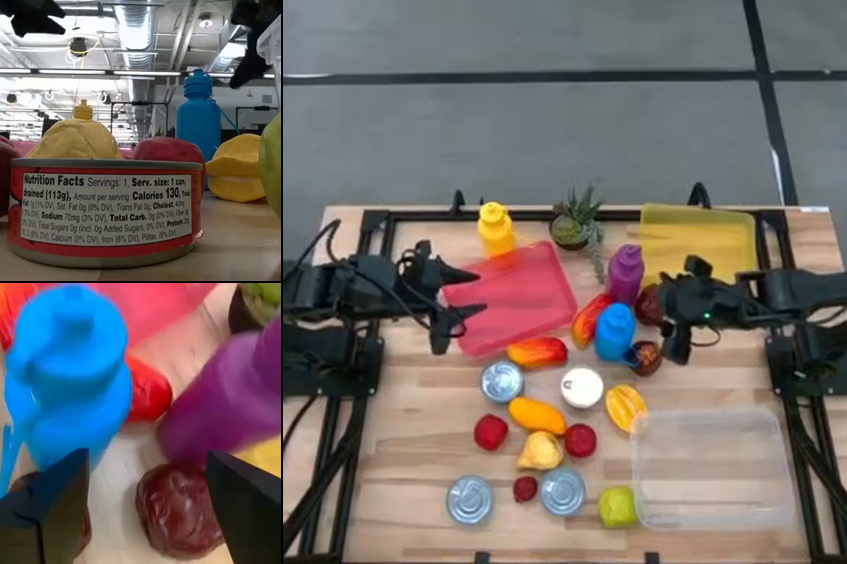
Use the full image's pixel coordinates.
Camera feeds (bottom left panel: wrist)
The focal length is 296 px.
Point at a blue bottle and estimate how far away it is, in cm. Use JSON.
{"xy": [71, 373], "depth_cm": 11.4}
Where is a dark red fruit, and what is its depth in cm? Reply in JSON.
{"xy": [179, 504], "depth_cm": 21.8}
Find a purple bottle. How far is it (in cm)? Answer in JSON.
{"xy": [275, 382], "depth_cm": 16.5}
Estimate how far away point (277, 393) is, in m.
0.170
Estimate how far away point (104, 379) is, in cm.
12.5
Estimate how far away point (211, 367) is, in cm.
20.2
